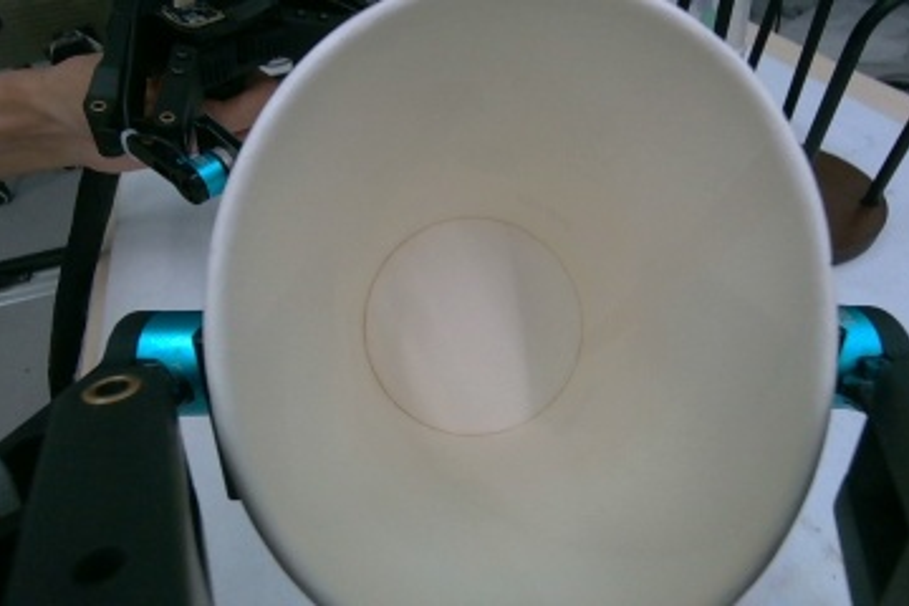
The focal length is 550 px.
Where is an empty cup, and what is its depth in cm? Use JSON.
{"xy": [508, 314], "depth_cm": 11.0}
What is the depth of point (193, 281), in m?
0.31
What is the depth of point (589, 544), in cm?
7.9
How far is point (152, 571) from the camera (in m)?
0.04
